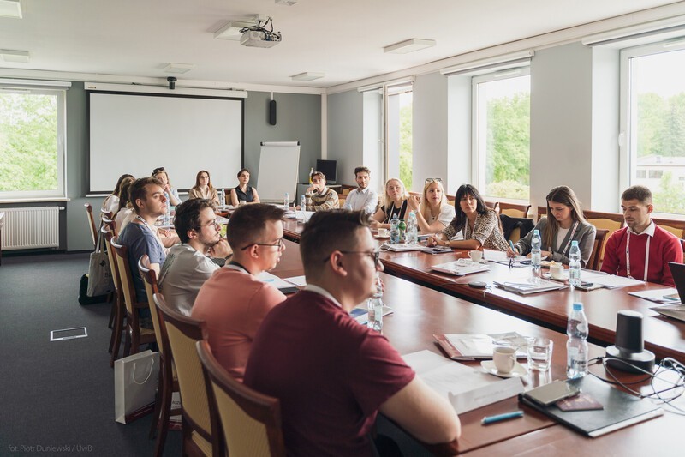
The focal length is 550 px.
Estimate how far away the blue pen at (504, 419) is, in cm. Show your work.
Edges: (480, 422), (523, 413)
True span across the view ≈ 11.1 cm
Apparent span = √((523 - 480)² + (422 - 413)²) = 44 px
Depth = focal length · true span / apparent span = 550 · 11.1 / 44 = 138.8 cm
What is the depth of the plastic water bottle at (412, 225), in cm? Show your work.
Edges: (411, 210), (412, 244)
True span across the view ≈ 27.8 cm
Apparent span = √((412 - 411)² + (244 - 210)²) = 34 px
Depth = focal length · true span / apparent span = 550 · 27.8 / 34 = 449.7 cm
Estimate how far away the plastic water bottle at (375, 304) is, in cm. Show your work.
Edges: (378, 276), (378, 332)
True span across the view ≈ 22.1 cm
Apparent span = 332 - 276 = 56 px
Depth = focal length · true span / apparent span = 550 · 22.1 / 56 = 217.1 cm
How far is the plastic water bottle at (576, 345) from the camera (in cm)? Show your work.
Edges: (578, 302), (577, 379)
True span across the view ≈ 24.3 cm
Apparent span = √((578 - 577)² + (379 - 302)²) = 77 px
Depth = focal length · true span / apparent span = 550 · 24.3 / 77 = 173.6 cm
